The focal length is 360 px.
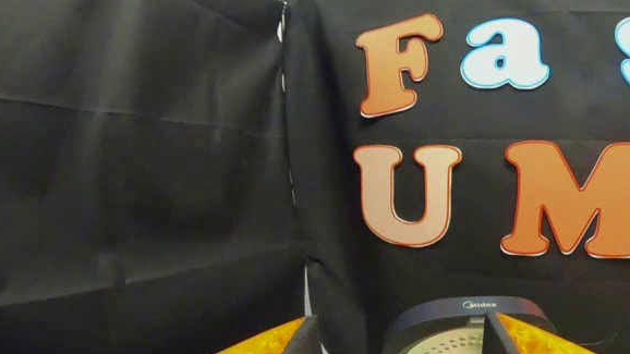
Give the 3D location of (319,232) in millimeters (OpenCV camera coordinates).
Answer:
(12, 207, 1140)

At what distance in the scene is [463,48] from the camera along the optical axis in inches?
32.04

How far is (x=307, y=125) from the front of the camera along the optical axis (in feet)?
3.823

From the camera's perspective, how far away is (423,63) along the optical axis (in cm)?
90.5

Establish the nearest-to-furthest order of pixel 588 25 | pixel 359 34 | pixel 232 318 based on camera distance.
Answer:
pixel 588 25, pixel 232 318, pixel 359 34

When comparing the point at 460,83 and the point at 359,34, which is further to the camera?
the point at 359,34

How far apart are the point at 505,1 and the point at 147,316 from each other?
128.4 centimetres

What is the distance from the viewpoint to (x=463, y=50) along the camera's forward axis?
2.670 feet

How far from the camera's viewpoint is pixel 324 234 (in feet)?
3.719

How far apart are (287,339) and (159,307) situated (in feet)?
2.419

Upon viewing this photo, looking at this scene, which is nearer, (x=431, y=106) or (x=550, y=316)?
(x=550, y=316)

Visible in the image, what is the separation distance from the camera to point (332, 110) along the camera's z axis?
1.150 metres

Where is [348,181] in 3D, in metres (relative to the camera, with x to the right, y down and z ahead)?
(0.107, 0.016, 1.128)

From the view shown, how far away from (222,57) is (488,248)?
3.207 feet

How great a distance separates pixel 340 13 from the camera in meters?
1.100

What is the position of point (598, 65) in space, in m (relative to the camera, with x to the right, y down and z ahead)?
(0.661, -0.310, 0.588)

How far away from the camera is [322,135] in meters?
1.142

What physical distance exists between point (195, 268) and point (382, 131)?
26.23 inches

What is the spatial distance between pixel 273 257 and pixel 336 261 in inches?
8.20

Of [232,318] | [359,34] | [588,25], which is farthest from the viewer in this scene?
[359,34]

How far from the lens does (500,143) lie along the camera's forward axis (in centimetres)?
74.9

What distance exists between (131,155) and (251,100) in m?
0.480

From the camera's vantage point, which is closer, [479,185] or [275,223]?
[479,185]
